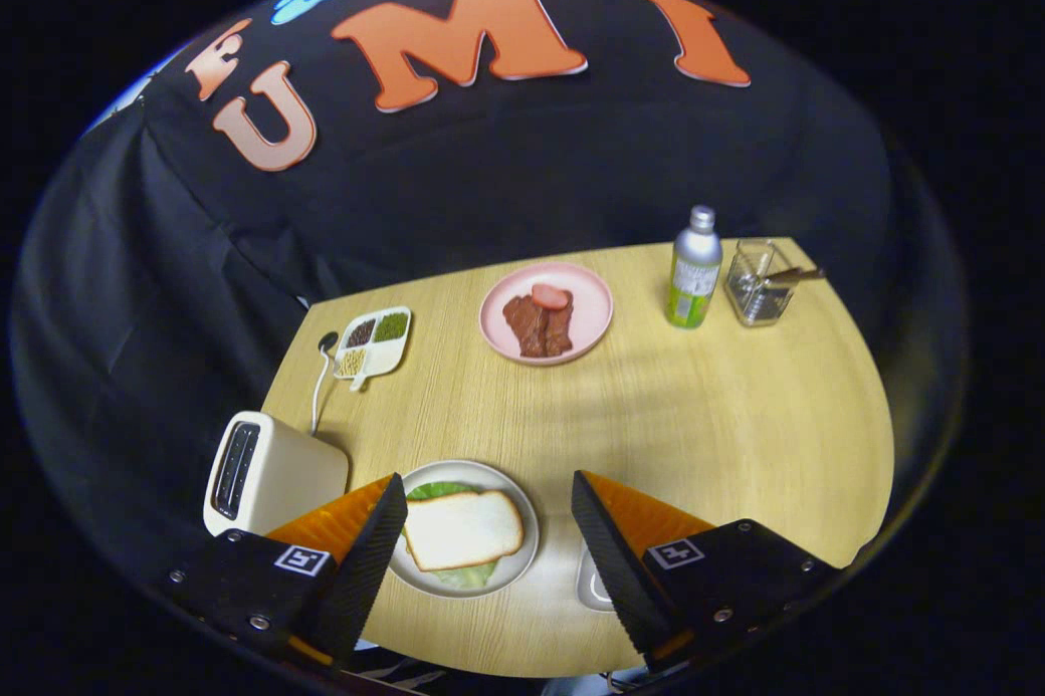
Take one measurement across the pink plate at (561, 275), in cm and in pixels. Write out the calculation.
Real size ~ 21.5 cm
Opposite edges: (479, 313), (612, 313)
Size in the image = 612 - 479 = 133 px
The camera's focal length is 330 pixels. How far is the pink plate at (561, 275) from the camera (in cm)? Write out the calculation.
Distance from the camera = focal length * real size / size in the image = 330 * 21.5 / 133 = 53.3 cm
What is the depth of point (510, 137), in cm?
47.4
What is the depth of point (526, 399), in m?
0.440
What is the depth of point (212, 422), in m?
0.757
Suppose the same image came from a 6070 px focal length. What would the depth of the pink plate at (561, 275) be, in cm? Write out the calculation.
Distance from the camera = focal length * real size / size in the image = 6070 * 21.5 / 133 = 981.2 cm
